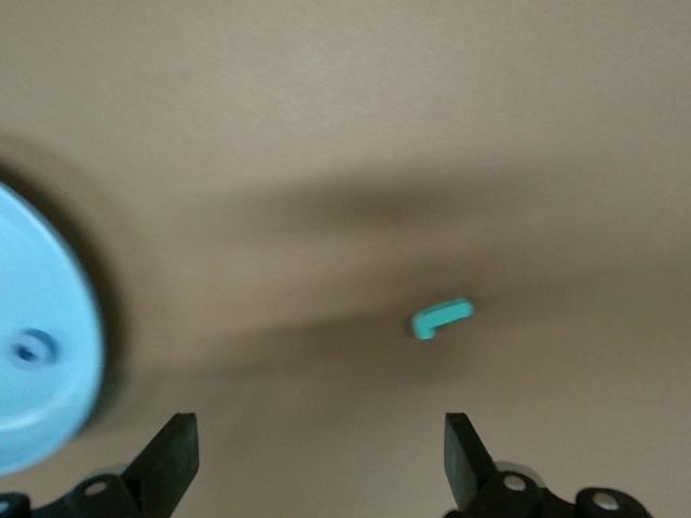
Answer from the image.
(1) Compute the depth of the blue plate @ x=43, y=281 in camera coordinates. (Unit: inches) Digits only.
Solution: 9.1
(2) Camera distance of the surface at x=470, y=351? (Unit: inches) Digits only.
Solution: 9.7
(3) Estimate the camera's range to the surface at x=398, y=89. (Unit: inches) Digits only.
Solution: 8.2
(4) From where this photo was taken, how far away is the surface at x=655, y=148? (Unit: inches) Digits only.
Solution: 8.4
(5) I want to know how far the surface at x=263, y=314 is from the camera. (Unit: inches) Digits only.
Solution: 9.5
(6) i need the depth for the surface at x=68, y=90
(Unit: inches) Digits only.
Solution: 8.2
